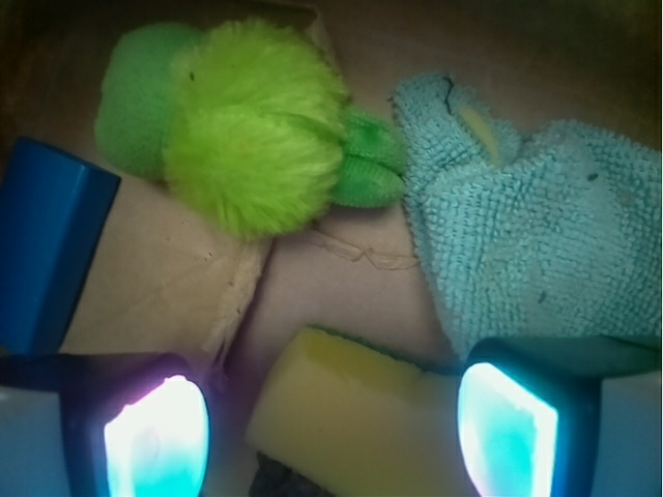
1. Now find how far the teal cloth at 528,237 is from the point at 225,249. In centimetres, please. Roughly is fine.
8
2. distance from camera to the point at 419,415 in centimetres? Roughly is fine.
8
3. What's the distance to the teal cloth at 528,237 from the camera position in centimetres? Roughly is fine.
8
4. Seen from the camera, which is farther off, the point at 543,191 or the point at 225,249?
point at 225,249
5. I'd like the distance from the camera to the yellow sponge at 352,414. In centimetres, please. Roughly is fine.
8
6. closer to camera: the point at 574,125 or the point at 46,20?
point at 574,125
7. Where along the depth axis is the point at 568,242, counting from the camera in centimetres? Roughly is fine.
8
